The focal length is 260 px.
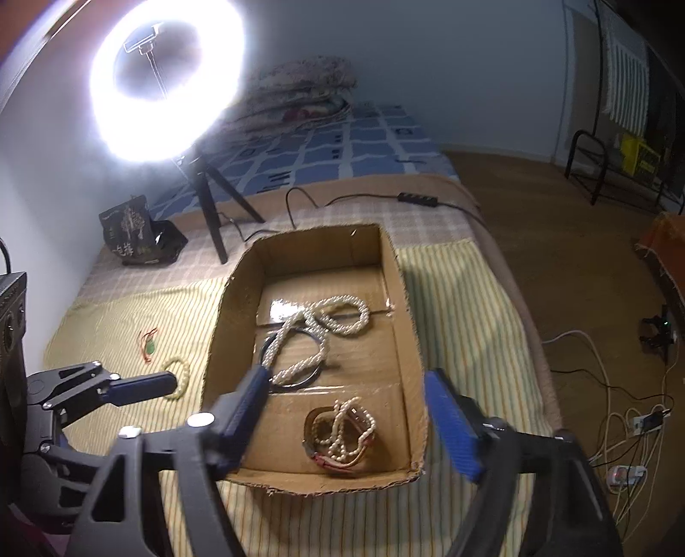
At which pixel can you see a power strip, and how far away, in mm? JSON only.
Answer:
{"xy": [418, 199], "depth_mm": 419}

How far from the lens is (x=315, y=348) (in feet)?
0.89

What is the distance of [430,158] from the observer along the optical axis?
1.933 ft

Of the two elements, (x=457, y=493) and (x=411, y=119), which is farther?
(x=411, y=119)

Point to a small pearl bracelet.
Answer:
(343, 431)

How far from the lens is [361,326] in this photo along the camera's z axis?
0.890 ft

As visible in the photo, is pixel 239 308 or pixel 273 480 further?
pixel 239 308

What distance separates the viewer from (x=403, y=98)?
3.877 feet

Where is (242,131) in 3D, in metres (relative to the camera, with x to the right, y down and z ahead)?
(-0.438, -0.716, 0.907)

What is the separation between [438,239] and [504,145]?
1629 millimetres

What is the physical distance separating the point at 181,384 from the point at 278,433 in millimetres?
143

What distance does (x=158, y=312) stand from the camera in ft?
1.13

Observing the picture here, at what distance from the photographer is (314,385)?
24.3 cm

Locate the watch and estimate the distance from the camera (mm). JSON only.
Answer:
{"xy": [321, 461], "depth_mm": 179}

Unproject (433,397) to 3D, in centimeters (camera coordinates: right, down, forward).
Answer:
(3.7, 4.1, 10.0)

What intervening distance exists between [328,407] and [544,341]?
2.176ft

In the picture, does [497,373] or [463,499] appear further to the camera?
[497,373]

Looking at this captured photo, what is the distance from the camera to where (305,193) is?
19.63 inches

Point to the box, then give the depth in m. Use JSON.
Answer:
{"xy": [411, 343], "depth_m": 0.205}

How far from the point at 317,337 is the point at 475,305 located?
0.588 feet

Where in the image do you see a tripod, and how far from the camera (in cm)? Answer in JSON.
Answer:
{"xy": [210, 214], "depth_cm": 37.2}

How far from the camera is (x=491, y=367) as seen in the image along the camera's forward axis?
22.5 centimetres

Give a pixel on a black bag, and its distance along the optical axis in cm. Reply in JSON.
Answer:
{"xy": [133, 236], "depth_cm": 39.4}
